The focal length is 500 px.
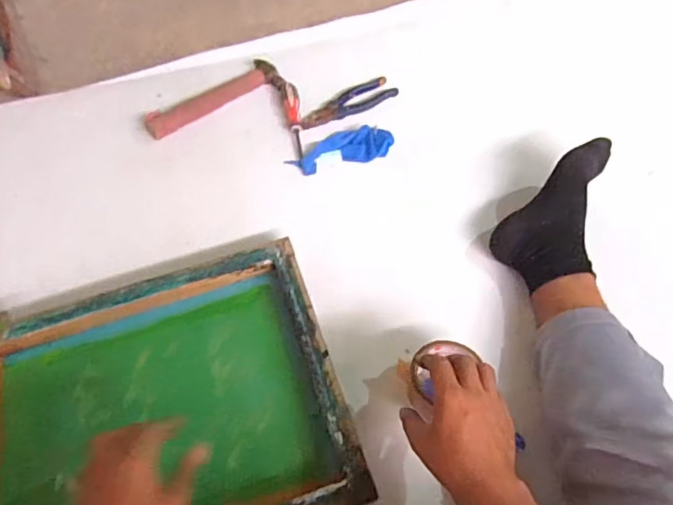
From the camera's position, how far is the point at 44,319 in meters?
0.638

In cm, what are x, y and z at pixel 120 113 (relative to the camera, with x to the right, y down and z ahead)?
(-38.0, -24.6, 86.8)

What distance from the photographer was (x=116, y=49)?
3.398ft

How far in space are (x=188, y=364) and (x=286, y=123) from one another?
1.432 ft

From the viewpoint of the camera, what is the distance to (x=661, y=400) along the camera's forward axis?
1.737 ft

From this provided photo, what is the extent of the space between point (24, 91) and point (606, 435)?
1061 millimetres

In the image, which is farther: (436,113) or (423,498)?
(436,113)

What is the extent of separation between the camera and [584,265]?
669 millimetres

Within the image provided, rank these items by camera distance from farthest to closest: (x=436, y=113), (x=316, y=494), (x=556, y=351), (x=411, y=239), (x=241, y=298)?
(x=436, y=113)
(x=411, y=239)
(x=241, y=298)
(x=556, y=351)
(x=316, y=494)

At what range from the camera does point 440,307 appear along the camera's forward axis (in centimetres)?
71.0

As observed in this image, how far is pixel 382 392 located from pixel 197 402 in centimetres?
23.4

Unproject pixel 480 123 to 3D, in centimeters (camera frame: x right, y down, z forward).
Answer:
(25.6, -22.9, 88.1)

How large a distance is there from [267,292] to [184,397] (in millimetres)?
169

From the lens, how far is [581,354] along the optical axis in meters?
0.589

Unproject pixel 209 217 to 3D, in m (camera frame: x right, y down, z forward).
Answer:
(-0.196, -0.054, 0.765)

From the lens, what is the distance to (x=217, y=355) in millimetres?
653

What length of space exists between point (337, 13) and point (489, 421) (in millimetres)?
968

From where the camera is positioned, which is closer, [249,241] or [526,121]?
[249,241]

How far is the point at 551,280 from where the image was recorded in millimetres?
677

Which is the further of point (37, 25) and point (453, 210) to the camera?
point (37, 25)

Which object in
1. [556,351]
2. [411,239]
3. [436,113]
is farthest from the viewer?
[436,113]

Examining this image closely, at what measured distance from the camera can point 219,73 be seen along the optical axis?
0.916 meters

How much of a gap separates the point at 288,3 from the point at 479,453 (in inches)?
41.43
